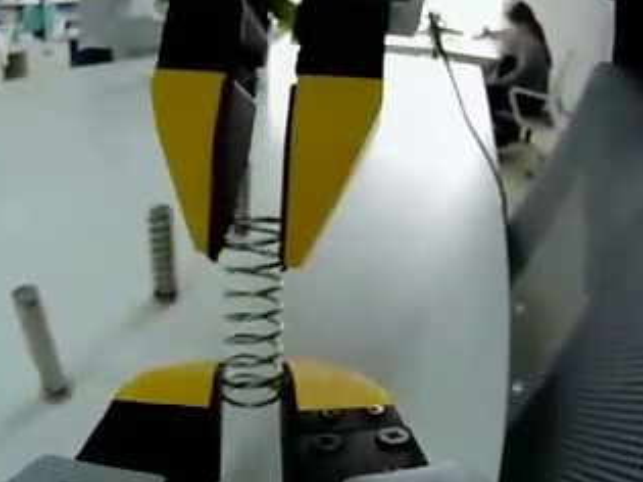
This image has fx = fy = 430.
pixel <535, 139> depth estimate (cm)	323.3
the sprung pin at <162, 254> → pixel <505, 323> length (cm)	20.4
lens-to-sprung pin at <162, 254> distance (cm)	22.4
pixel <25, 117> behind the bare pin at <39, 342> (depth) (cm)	43.8
